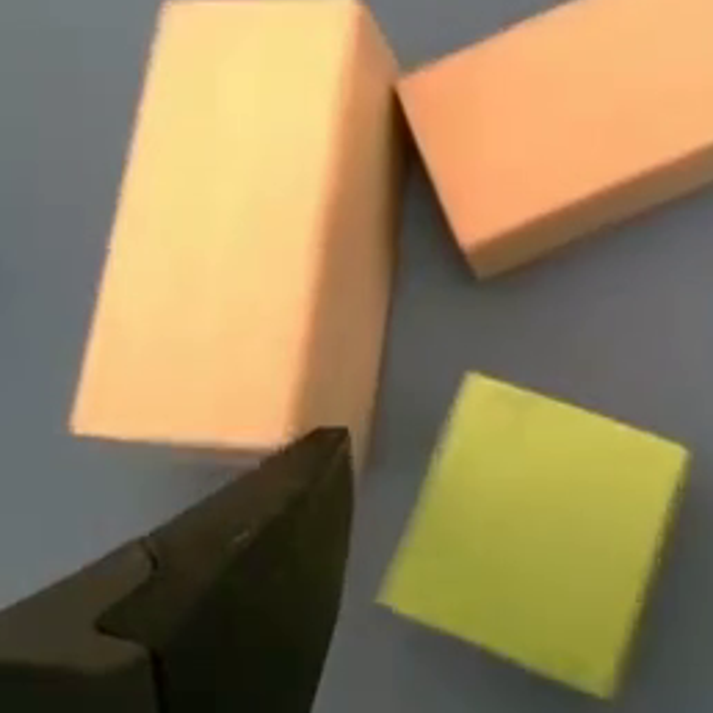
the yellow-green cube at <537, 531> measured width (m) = 0.03
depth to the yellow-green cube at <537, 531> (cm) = 10
